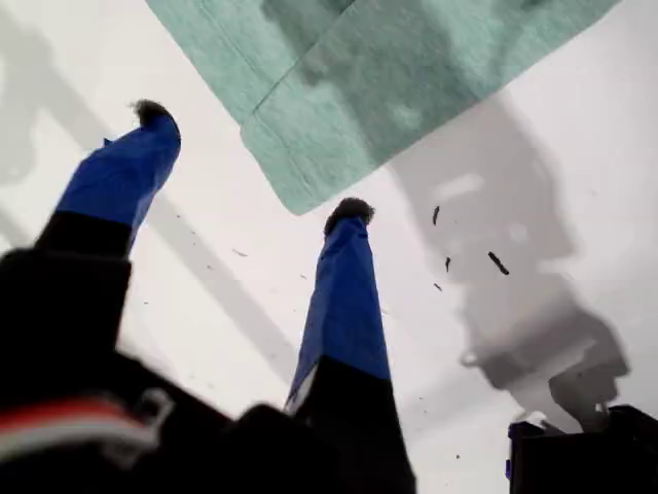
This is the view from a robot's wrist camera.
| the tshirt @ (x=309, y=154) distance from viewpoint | 247mm |
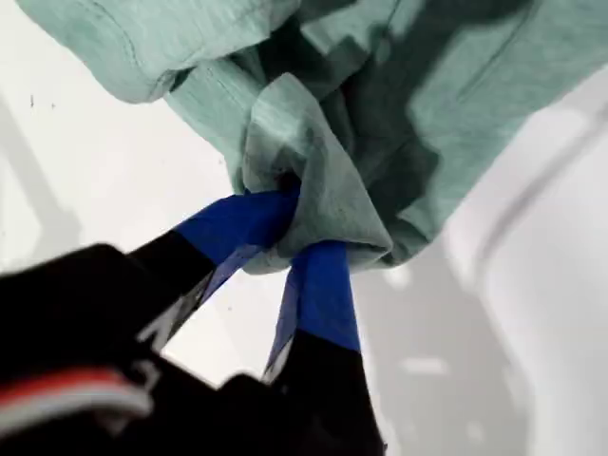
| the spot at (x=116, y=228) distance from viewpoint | 289mm |
